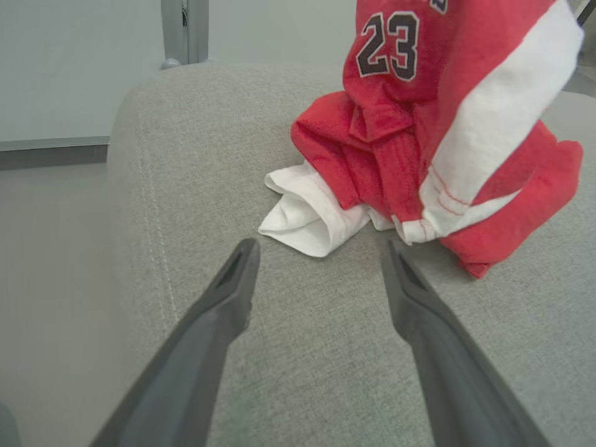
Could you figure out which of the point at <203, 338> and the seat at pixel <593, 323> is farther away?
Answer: seat at pixel <593, 323>
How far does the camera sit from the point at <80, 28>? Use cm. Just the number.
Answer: 47.6
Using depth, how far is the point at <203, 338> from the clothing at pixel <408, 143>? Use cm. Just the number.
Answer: 14.5
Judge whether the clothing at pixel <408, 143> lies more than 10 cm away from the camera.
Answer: yes
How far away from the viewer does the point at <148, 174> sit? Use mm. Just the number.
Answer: 238
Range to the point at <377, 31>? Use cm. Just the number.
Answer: 15.1
